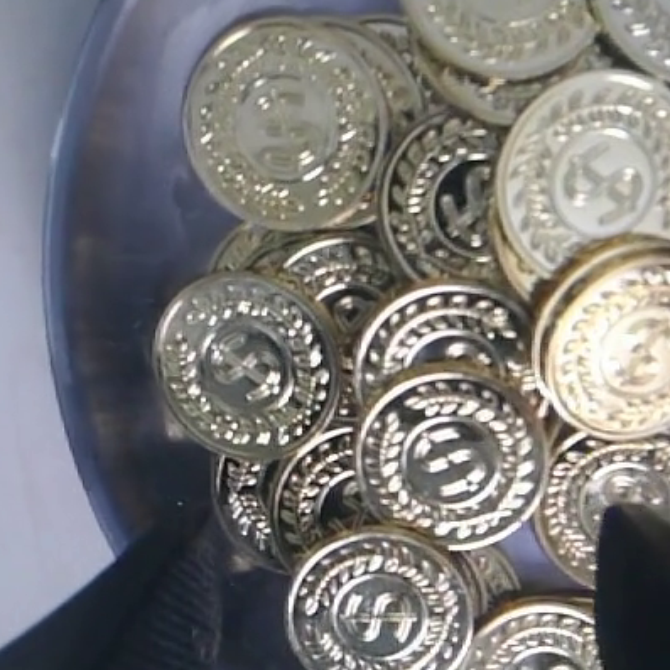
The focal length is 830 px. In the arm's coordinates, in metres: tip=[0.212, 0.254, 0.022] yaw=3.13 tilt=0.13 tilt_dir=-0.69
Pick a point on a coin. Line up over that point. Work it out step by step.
Coin: pixel (378, 601)
Where the gripper would land: (423, 484)
Error right in the picture ≈ -0.008 m
Error up in the picture ≈ -0.022 m
Picture right, in the arm's axes = (cos(yaw), sin(yaw)) = (cos(3.13), sin(3.13)) = (-1.000, 0.012)
Picture up, in the arm's axes = (-sin(yaw), cos(yaw)) = (-0.012, -1.000)
Move = error right × picture right + error up × picture up = -0.008 × (-1.000, 0.012) + (-0.022) × (-0.012, -1.000) = (0.008, 0.022) m
New position = tip + move = (0.212, 0.254) + (0.008, 0.022) = (0.220, 0.276) m
Length of the move = √(0.008² + 0.022²) = 0.023 m
Lined up already (within 0.02 m)? 0.023 ≥ 0.02, so no
